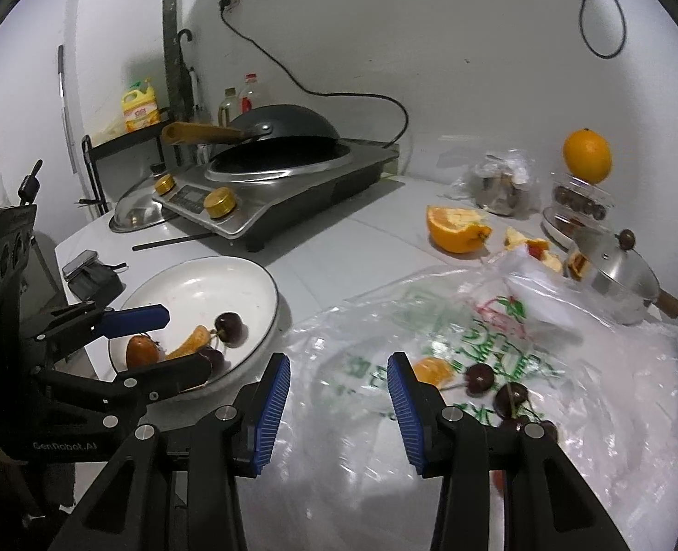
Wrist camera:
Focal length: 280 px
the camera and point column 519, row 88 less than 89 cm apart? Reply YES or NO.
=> YES
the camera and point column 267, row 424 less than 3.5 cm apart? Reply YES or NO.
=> NO
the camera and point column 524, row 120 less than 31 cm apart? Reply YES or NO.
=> NO
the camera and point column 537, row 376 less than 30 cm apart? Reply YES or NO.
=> YES
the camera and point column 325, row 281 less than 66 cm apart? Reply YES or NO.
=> YES
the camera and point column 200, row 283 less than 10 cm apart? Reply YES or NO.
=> NO
